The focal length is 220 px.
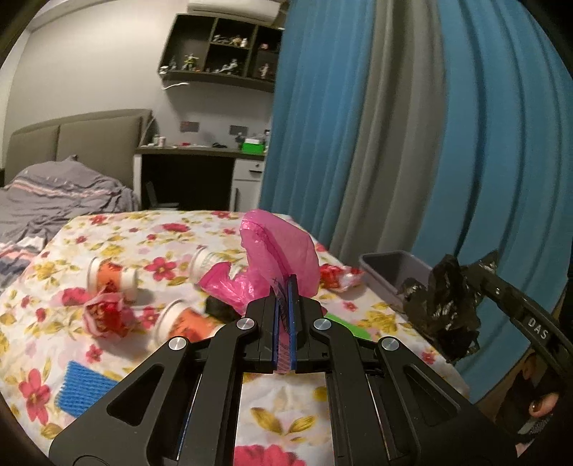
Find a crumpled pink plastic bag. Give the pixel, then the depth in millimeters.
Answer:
(283, 251), 120 millimeters

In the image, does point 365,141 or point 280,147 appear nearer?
point 365,141

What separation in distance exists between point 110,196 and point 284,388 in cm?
143.4

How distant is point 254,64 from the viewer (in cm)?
147.8

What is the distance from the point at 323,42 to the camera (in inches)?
32.40

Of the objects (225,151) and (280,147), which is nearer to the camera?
(280,147)

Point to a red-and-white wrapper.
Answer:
(107, 312)

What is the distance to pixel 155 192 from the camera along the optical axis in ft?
5.15

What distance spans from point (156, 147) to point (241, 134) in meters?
0.87

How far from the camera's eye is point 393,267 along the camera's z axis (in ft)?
1.94

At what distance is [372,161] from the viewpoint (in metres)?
0.61

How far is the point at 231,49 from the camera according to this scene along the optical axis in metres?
1.32

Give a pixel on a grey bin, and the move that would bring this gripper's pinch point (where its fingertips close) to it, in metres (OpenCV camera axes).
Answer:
[397,272], offset (0.352, 0.103, 0.474)

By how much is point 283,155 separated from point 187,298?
3.591ft

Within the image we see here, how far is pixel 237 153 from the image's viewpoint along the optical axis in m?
1.43

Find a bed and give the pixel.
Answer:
(53, 193)

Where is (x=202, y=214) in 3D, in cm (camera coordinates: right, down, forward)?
(-27.4, -4.6, 69.2)

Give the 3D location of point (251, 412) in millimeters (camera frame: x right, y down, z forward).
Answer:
(-36, 203, 175)

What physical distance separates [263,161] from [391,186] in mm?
1085

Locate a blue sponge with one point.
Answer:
(82,389)

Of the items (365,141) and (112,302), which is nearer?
(112,302)

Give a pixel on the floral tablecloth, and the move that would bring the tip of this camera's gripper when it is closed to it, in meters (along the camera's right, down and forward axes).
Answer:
[150,233], offset (-0.359, -0.022, 0.376)

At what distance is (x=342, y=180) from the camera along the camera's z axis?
2.470ft
